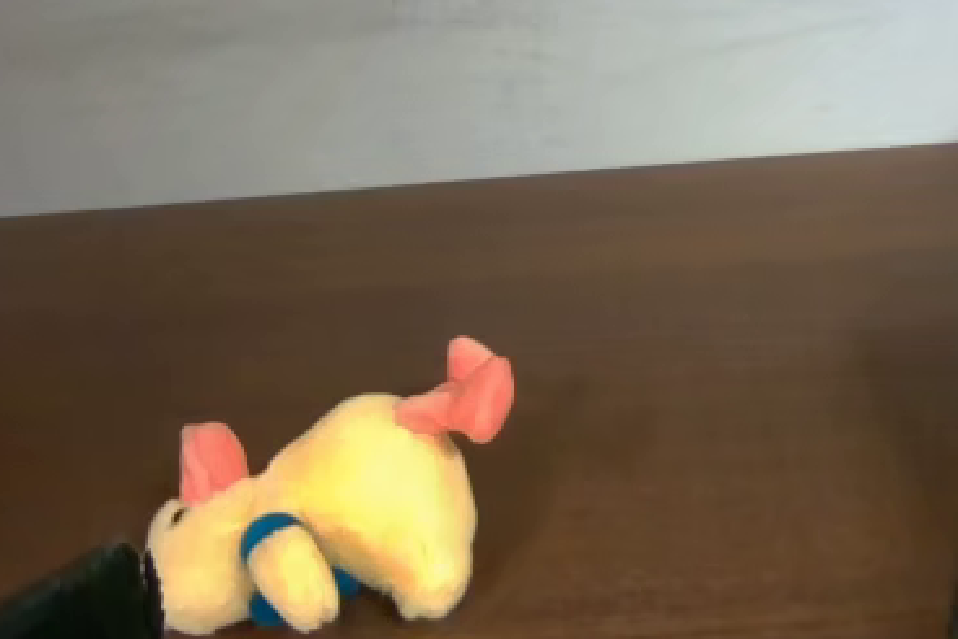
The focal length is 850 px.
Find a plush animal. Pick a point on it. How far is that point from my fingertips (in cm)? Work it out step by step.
Where the fingertips would meet: pixel (553, 583), depth ≈ 9.5 cm
Plush animal: pixel (354, 515), depth ≈ 28.3 cm
Ahead = object depth - fingertip depth = 28.3 - 9.5 = 18.8 cm
Right of the fingertips ≈ -6.9 cm
Down from the fingertips ≈ 4.4 cm
Distance = √(ahead² + right² + down²) = √(18.8² + (-6.9)² + 4.4²) = 20.5 cm
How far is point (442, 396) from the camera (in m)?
0.313
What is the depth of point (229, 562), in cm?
29.0
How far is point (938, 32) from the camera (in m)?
0.564
